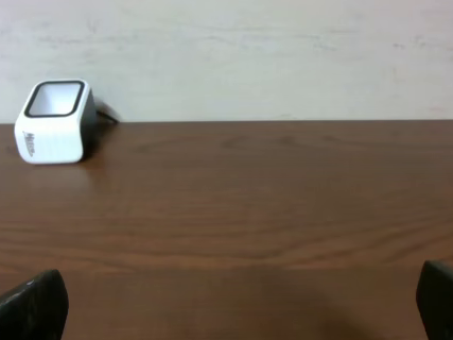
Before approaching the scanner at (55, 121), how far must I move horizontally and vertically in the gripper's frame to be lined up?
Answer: 24.3 cm to the left and 5.7 cm down
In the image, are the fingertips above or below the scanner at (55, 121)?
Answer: below
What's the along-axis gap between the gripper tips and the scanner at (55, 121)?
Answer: 37.1 cm
